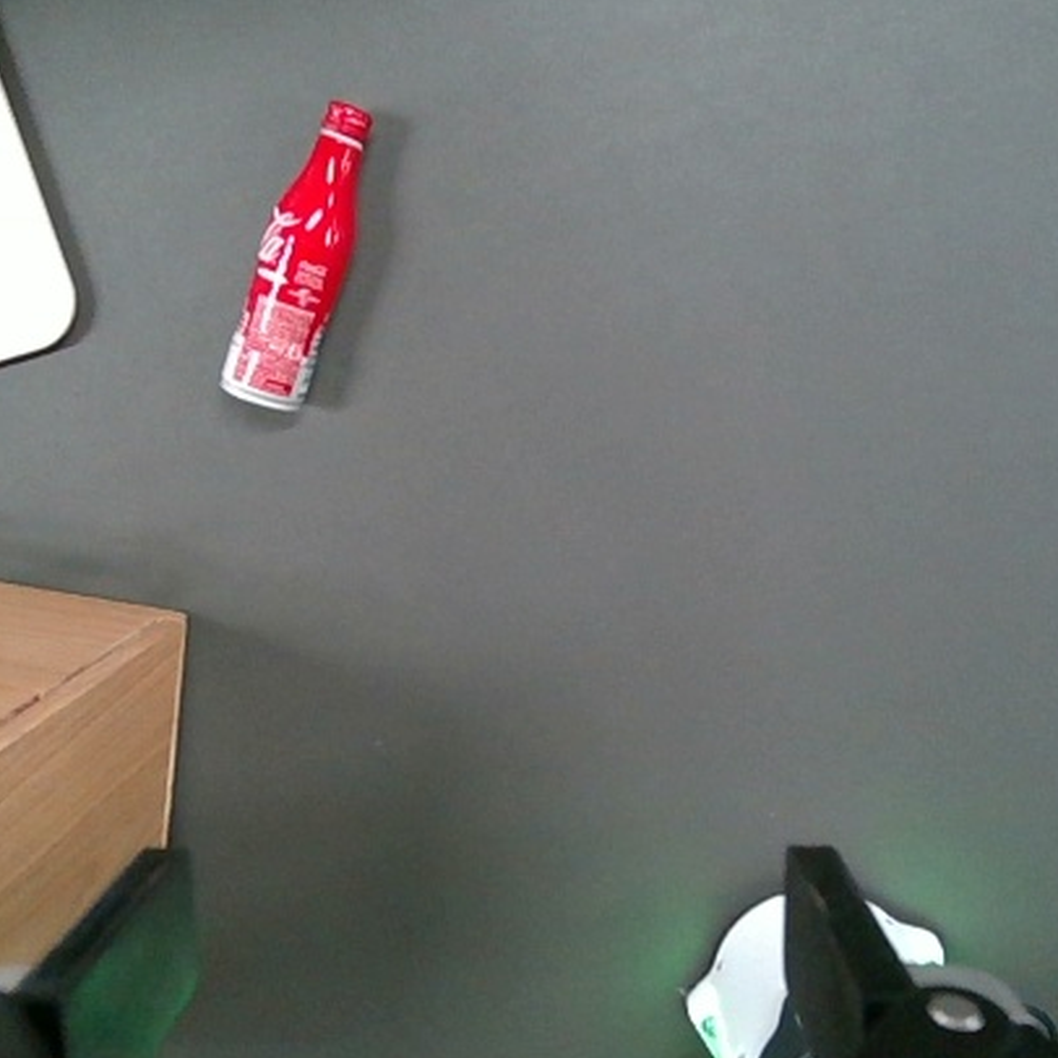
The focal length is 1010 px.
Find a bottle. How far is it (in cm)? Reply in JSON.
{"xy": [306, 248], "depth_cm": 60.8}
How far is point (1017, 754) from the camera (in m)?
0.70
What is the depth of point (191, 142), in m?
0.64
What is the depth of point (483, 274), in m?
0.65
